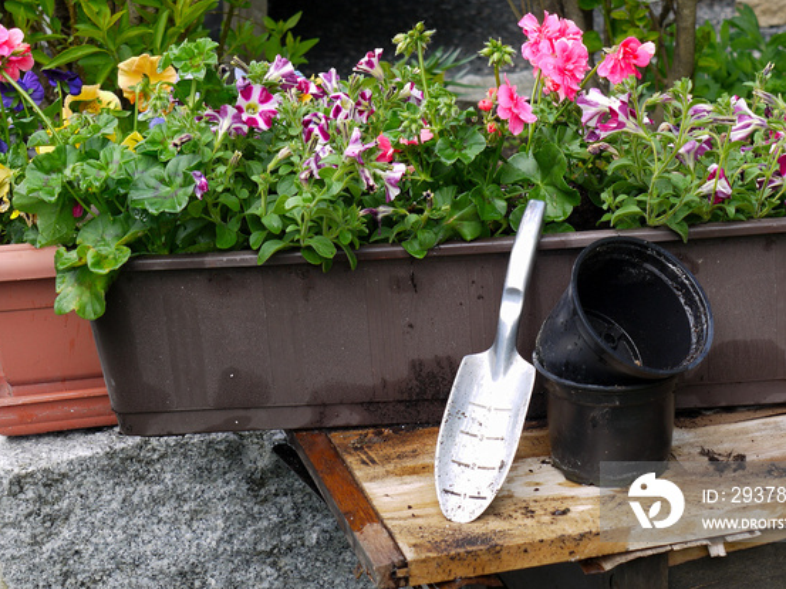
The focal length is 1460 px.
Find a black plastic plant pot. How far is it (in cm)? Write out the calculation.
Pixel: (626, 317)
Edges: (537, 344), (705, 294)
Apparent span = √((705 - 537)² + (344 - 294)²) = 175 px
True span ≈ 15.2 cm
Depth = focal length × true span / apparent span = 1460 × 15.2 / 175 = 126.8 cm
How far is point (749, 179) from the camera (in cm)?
129.6
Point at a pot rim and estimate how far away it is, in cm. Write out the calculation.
Pixel: (675, 284)
Edges: (593, 243), (702, 361)
Apparent span = √((702 - 593)² + (361 - 243)²) = 161 px
True span ≈ 13.8 cm
Depth = focal length × true span / apparent span = 1460 × 13.8 / 161 = 125.1 cm
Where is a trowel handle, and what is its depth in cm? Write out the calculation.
Pixel: (518, 278)
Edges: (501, 358), (535, 200)
Apparent span = √((535 - 501)² + (358 - 200)²) = 162 px
True span ≈ 13.9 cm
Depth = focal length × true span / apparent span = 1460 × 13.9 / 162 = 125.3 cm
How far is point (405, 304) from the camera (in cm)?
131.4
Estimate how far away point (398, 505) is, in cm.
122.5
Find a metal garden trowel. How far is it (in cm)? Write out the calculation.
Pixel: (488, 396)
Edges: (456, 521), (536, 200)
Apparent span = √((536 - 456)² + (521 - 200)²) = 331 px
True span ≈ 28.5 cm
Depth = focal length × true span / apparent span = 1460 × 28.5 / 331 = 125.7 cm
